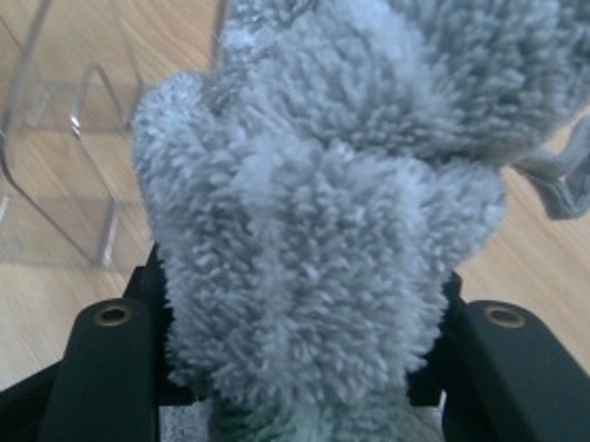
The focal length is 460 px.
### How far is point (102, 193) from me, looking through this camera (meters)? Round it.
0.29 m.

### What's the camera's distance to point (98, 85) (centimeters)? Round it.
33 cm.

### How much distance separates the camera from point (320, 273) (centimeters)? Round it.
7 cm.

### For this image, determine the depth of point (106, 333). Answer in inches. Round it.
3 in.

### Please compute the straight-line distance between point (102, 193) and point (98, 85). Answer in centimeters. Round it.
9 cm.

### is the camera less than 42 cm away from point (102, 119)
Yep.

